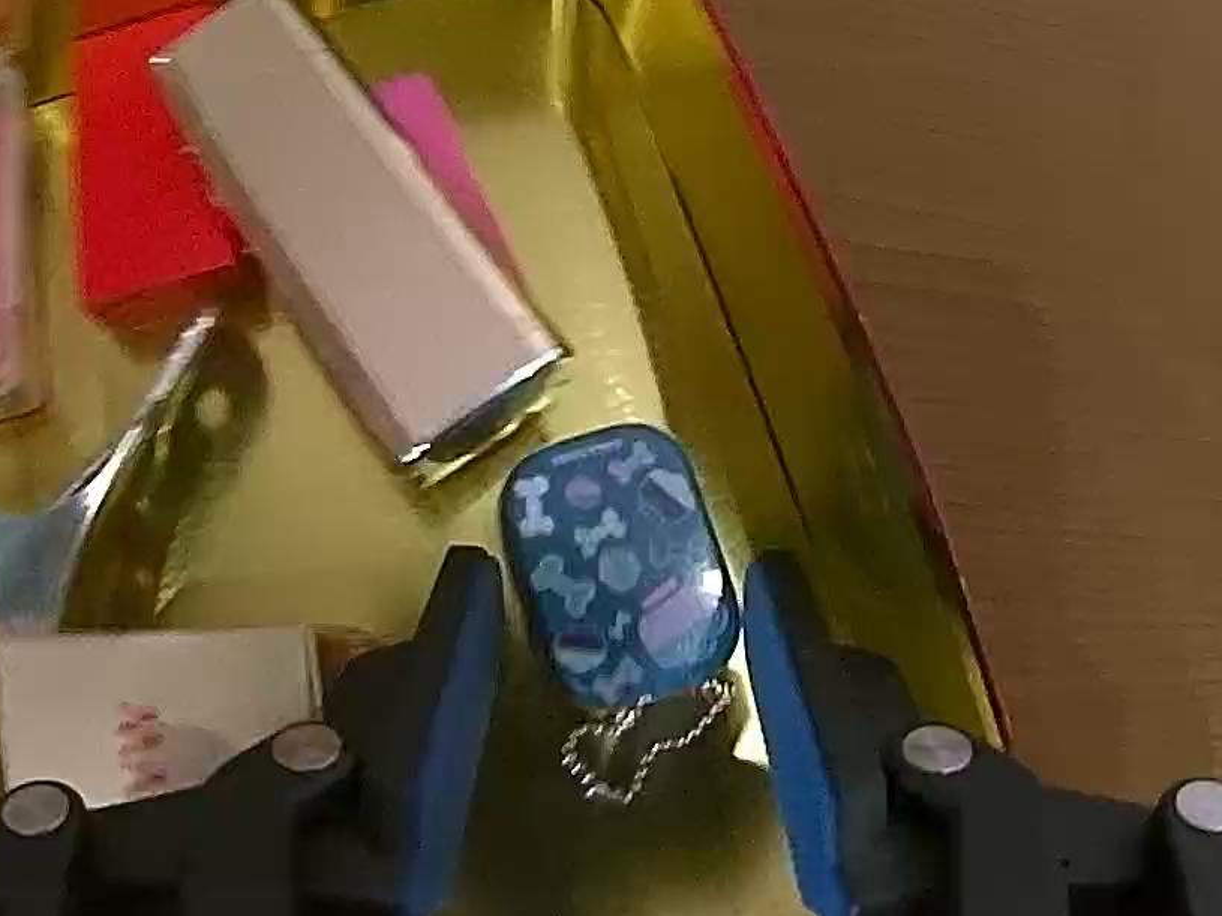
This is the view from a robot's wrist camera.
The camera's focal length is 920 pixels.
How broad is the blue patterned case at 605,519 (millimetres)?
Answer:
26
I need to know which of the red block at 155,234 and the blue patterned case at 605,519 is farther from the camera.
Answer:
red block
